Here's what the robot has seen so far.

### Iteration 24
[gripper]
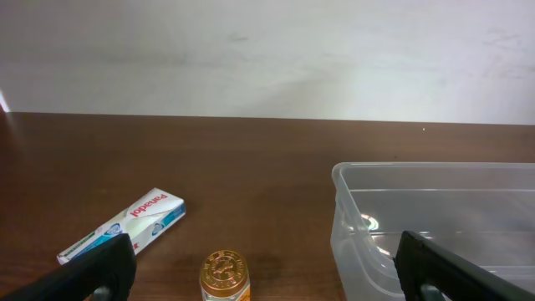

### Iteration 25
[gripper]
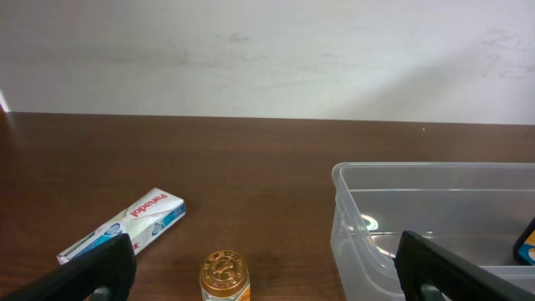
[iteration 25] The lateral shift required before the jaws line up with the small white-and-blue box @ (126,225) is 15.2 centimeters to the left.
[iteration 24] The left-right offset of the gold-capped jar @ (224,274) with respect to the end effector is 3.6 centimeters to the left.
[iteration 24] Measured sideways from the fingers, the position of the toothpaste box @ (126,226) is 15.2 centimeters to the left.
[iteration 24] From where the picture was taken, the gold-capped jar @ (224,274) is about 22.1 centimeters away.
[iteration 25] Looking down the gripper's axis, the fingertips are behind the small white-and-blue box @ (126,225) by 15.3 centimeters.
